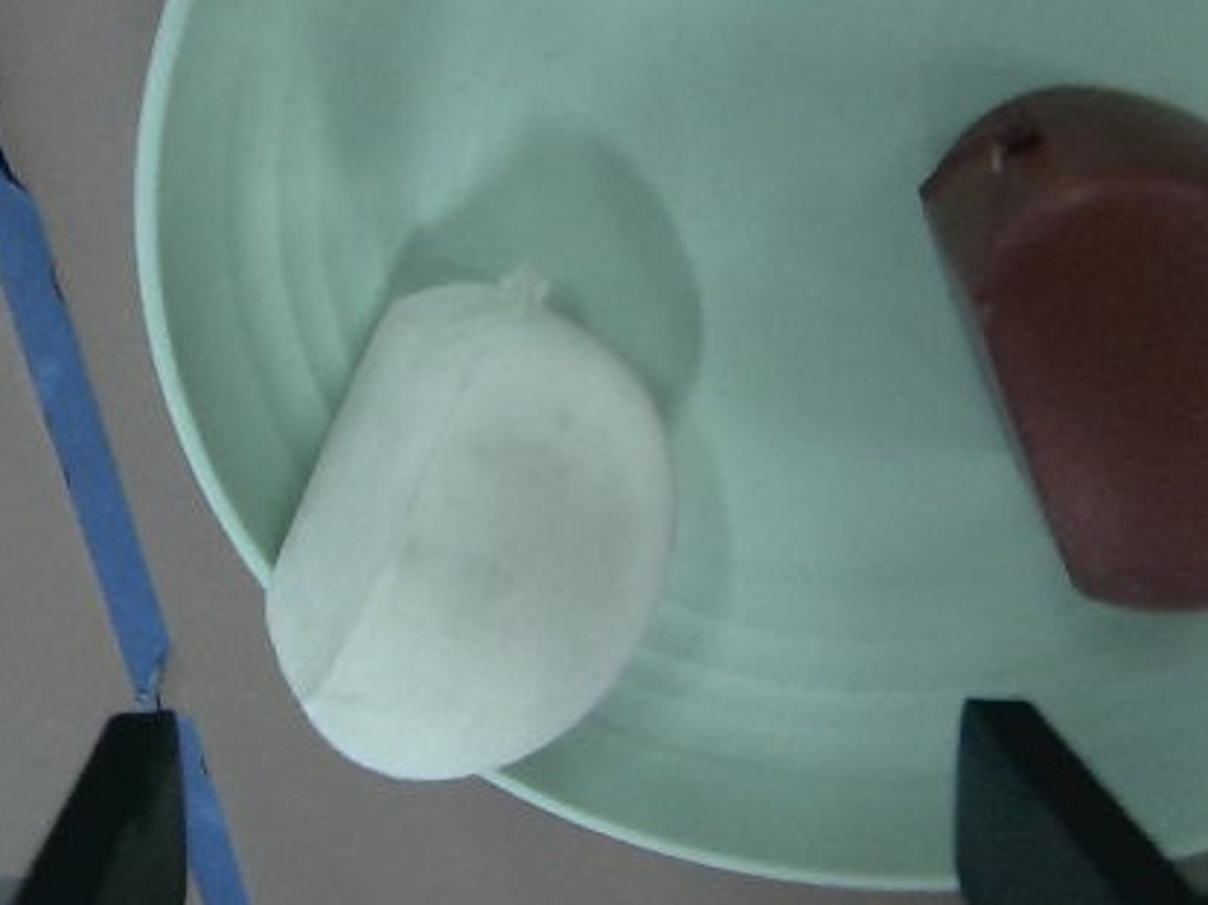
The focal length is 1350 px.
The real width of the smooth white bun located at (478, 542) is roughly 5.1 centimeters.
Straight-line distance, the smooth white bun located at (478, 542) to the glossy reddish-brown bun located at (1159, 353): 8.0 centimeters.
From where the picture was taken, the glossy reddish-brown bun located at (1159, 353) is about 14.7 centimeters away.
